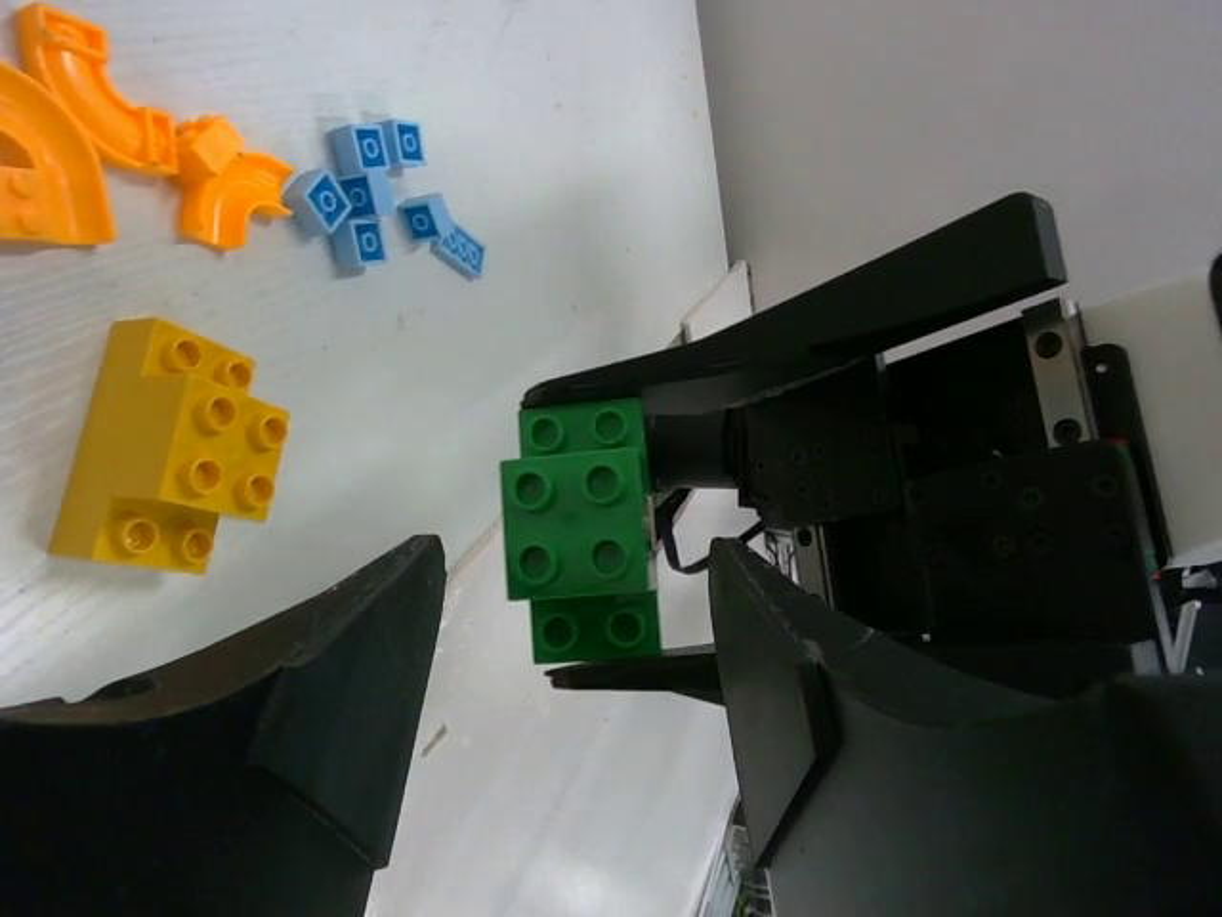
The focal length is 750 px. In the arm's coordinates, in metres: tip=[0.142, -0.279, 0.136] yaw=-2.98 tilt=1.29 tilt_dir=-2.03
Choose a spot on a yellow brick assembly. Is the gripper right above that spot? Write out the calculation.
Yellow brick assembly: at (180, 449)
Where the gripper would land: (209, 531)
Gap right in the picture ≈ -0.019 m
Gap up in the picture ≈ 0.022 m
Picture right, in the arm's axes = (cos(yaw), sin(yaw)) = (cos(-2.98), sin(-2.98)) = (-0.987, -0.161)
Picture up, in the arm's axes = (-sin(yaw), cos(yaw)) = (0.161, -0.987)
Move = gap right * picture right + gap up * picture up = -0.019 * (-0.987, -0.161) + 0.022 * (0.161, -0.987) = (0.022, -0.019) m
New position = tip + move = (0.142, -0.279) + (0.022, -0.019) = (0.164, -0.298) m
Distance to move = sqrt(0.022^2 + (-0.019)^2) = 0.029 m
Lined up (within 0.02 m)? 0.029 >= 0.02, so no
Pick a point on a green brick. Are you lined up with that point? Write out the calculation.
Green brick: at (596, 629)
Where the gripper would land: (209, 531)
Gap right in the picture ≈ 0.025 m
Gap up in the picture ≈ -0.021 m
Picture right, in the arm's axes = (cos(yaw), sin(yaw)) = (cos(-2.98), sin(-2.98)) = (-0.987, -0.161)
Picture up, in the arm's axes = (-sin(yaw), cos(yaw)) = (0.161, -0.987)
Move = gap right * picture right + gap up * picture up = 0.025 * (-0.987, -0.161) + (-0.021) * (0.161, -0.987) = (-0.028, 0.017) m
New position = tip + move = (0.142, -0.279) + (-0.028, 0.017) = (0.114, -0.262) m
Distance to move = sqrt((-0.028)^2 + 0.017^2) = 0.033 m
Lined up (within 0.02 m)? 0.033 >= 0.02, so no
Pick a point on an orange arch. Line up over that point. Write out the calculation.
Orange arch: at (52, 191)
Where the gripper would land: (209, 531)
Gap right in the picture ≈ -0.033 m
Gap up in the picture ≈ 0.083 m
Picture right, in the arm's axes = (cos(yaw), sin(yaw)) = (cos(-2.98), sin(-2.98)) = (-0.987, -0.161)
Picture up, in the arm's axes = (-sin(yaw), cos(yaw)) = (0.161, -0.987)
Move = gap right * picture right + gap up * picture up = -0.033 * (-0.987, -0.161) + 0.083 * (0.161, -0.987) = (0.046, -0.077) m
New position = tip + move = (0.142, -0.279) + (0.046, -0.077) = (0.188, -0.356) m
Distance to move = sqrt(0.046^2 + (-0.077)^2) = 0.090 m
Already lined up (within 0.02 m)? 0.090 >= 0.02, so no
